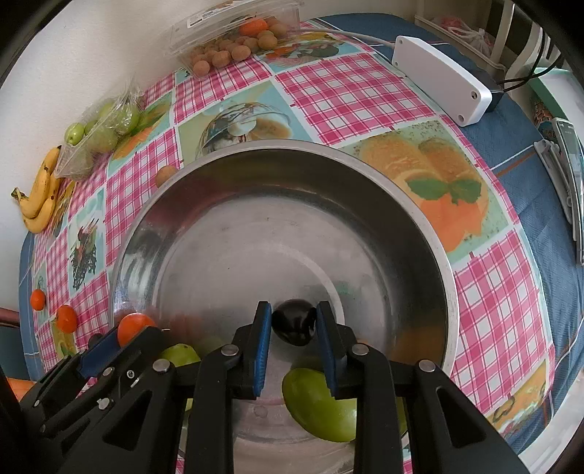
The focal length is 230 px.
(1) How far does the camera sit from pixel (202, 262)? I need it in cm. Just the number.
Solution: 15.9
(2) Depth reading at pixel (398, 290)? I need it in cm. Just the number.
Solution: 12.3
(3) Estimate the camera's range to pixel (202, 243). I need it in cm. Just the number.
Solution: 16.1
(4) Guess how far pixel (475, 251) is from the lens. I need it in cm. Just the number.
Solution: 12.2
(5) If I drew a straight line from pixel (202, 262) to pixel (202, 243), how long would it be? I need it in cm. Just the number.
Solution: 1.5
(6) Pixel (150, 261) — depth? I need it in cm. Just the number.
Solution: 15.5
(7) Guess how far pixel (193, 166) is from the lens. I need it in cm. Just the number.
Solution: 14.0
